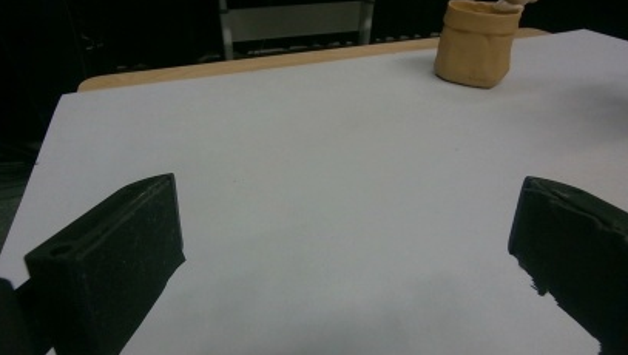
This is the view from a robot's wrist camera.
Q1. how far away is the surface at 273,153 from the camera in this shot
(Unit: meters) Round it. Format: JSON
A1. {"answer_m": 0.27}

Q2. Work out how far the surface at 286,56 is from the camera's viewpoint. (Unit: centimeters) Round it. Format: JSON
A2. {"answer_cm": 51}

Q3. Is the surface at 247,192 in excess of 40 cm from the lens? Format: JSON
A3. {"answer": false}

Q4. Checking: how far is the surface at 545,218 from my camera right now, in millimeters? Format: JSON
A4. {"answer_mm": 75}

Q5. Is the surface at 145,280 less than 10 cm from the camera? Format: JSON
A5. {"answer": true}

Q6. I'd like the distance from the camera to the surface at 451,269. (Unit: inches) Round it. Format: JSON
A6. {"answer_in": 7}

